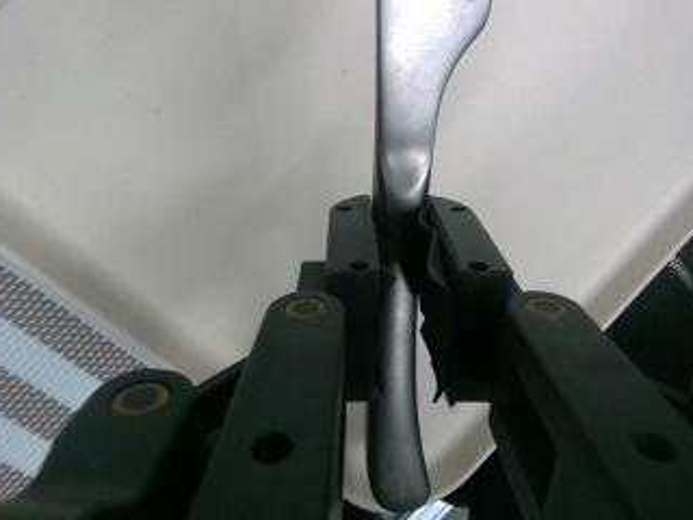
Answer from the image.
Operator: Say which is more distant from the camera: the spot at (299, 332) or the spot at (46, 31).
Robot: the spot at (46, 31)
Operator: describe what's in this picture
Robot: A black robotic gripper is holding a metal knife over a cream-colored tray, with part of a striped woven surface visible at the left.
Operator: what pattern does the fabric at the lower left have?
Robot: It has alternating light and brownish-grey woven stripes.
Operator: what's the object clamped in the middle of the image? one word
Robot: Knife
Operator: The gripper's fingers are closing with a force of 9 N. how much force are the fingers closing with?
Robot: The fingers are closing with 9 N of force.
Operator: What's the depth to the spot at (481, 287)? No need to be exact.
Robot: 8 cm
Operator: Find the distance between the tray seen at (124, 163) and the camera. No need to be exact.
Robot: 12 cm
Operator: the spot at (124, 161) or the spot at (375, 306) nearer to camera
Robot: the spot at (375, 306)
